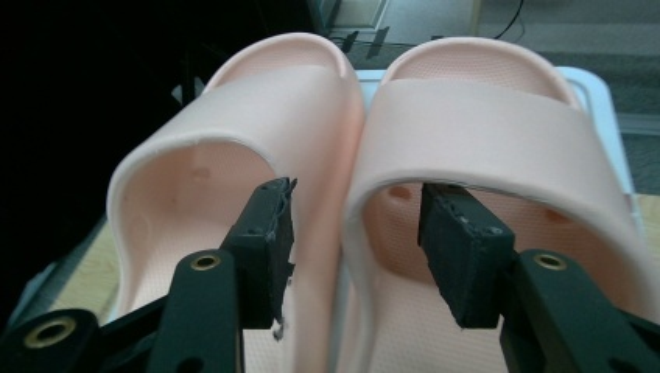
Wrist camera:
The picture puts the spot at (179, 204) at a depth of 0.181 m.
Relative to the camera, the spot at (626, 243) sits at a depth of 0.080 m.
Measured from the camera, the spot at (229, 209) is 0.180 m away.
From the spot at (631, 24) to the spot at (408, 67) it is 1.526 m.
